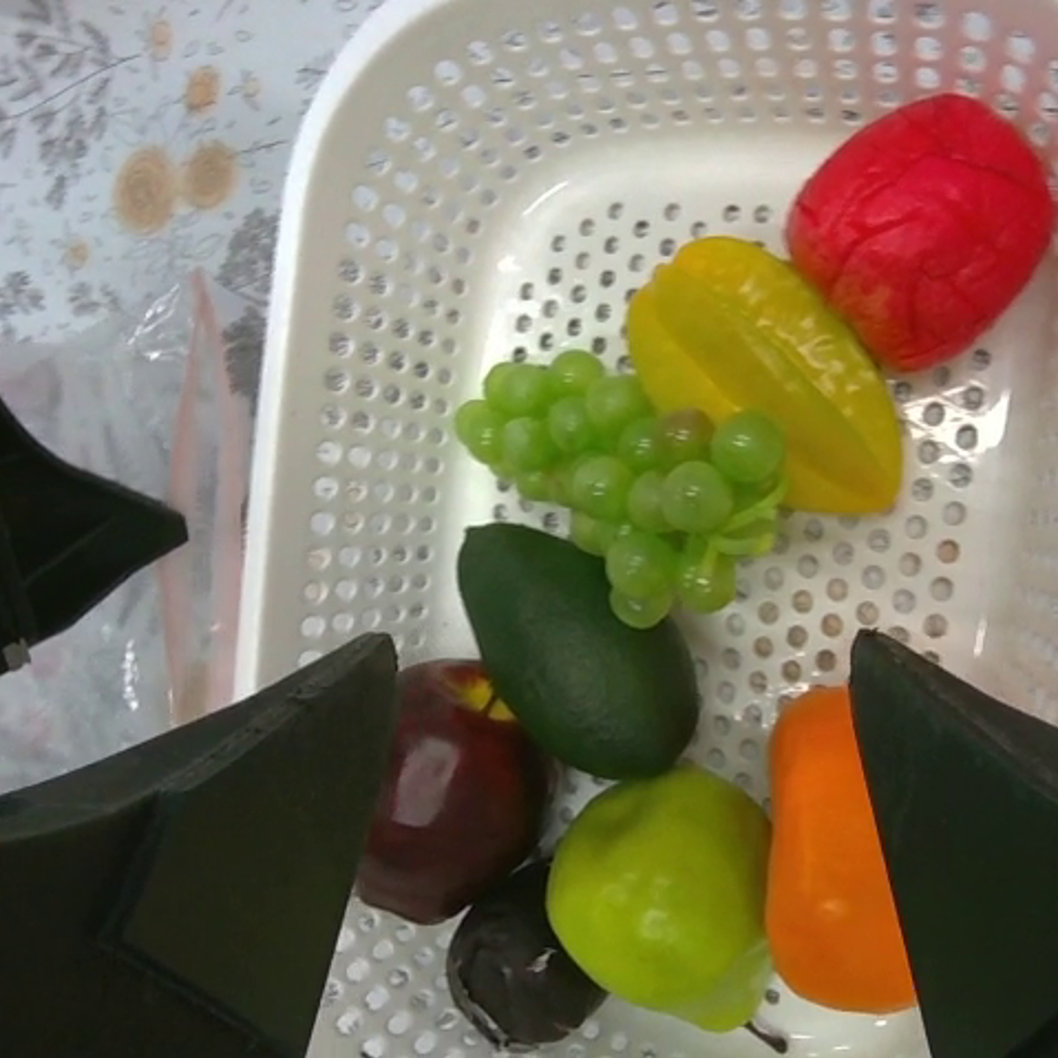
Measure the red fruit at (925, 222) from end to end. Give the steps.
Real span: about 5.8 cm
Endpoints: (851, 140), (1004, 308)
Span in the image = sqrt((1004 - 851)^2 + (308 - 140)^2) = 227 px
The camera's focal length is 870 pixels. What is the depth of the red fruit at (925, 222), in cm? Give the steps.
Depth = focal length * real span / span in the image = 870 * 5.8 / 227 = 22.2 cm
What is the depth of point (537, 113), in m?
0.283
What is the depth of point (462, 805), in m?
0.266
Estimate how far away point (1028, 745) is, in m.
0.094
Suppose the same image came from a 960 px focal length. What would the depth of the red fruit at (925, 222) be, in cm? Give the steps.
Depth = focal length * real span / span in the image = 960 * 5.8 / 227 = 24.5 cm
